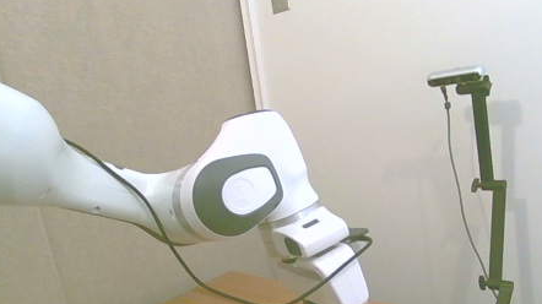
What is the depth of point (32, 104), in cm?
41.3
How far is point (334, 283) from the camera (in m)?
0.544
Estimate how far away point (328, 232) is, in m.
0.553
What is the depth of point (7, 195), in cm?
40.9
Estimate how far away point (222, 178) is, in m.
0.508
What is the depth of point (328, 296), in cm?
58.1
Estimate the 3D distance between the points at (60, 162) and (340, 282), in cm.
31.1
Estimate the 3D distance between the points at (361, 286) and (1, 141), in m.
0.377
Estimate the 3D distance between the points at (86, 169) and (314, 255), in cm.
26.9
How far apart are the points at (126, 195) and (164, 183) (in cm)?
4.5
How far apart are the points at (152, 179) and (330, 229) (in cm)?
22.8
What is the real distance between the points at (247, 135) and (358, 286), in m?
0.215
